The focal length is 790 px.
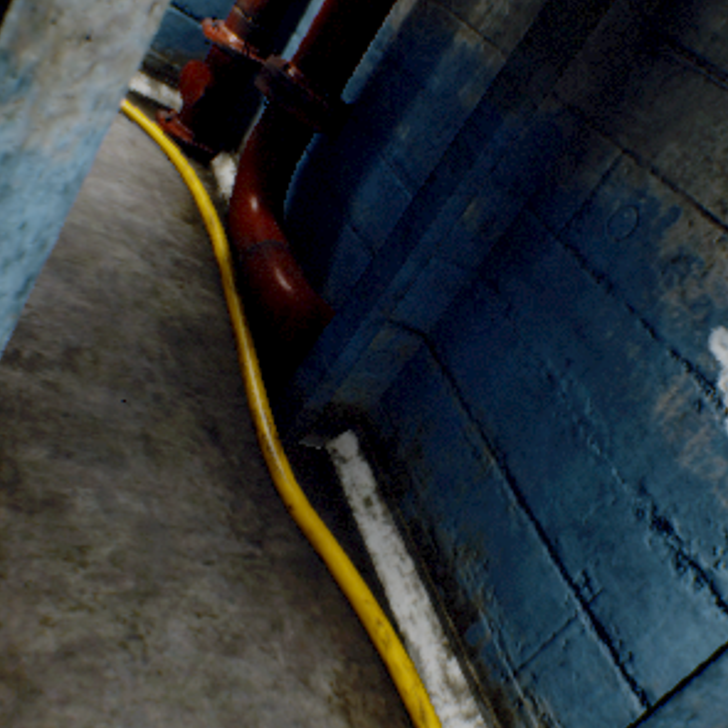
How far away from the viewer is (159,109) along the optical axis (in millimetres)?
5082

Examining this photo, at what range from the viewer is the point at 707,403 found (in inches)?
78.6

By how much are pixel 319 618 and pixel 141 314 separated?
1487 mm

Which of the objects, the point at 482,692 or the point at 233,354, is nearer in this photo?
the point at 482,692

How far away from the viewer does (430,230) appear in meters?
2.67

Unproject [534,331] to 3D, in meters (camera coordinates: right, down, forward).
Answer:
(0.56, -0.10, 2.56)

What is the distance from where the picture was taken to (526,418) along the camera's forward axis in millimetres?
2486

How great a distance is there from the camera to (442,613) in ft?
8.30

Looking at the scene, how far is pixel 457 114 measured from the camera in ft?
10.6

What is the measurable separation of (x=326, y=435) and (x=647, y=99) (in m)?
1.69

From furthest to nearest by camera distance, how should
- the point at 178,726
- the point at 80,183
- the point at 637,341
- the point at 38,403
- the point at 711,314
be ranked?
the point at 38,403 → the point at 637,341 → the point at 711,314 → the point at 178,726 → the point at 80,183

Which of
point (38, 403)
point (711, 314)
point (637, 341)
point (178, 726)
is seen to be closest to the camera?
point (178, 726)

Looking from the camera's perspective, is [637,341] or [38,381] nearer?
[637,341]

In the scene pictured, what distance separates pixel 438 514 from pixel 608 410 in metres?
0.75

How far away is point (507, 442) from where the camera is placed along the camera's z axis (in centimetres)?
253

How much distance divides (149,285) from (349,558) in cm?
156

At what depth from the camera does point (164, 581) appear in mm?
2232

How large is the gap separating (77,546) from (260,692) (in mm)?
625

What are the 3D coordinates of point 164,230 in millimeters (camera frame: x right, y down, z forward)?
(-978, -659, 3992)

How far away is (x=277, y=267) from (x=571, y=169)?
1.35 metres

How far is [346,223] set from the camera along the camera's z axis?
3.71 m

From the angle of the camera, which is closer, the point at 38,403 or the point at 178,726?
the point at 178,726

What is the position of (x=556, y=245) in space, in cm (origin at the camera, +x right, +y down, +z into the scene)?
(64, -39, 258)
